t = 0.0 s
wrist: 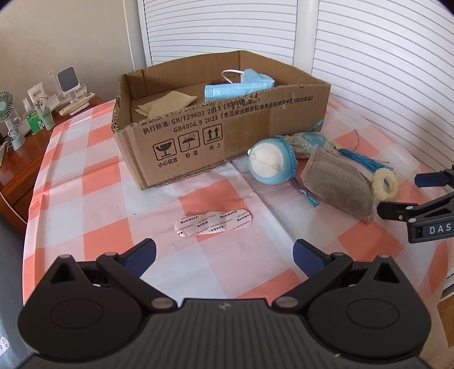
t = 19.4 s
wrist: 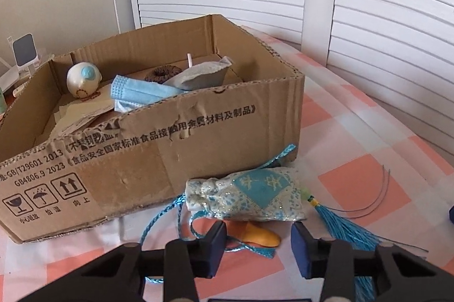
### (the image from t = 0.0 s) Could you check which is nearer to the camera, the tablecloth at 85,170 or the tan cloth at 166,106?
the tablecloth

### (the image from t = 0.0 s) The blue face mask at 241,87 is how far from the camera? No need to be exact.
234 millimeters

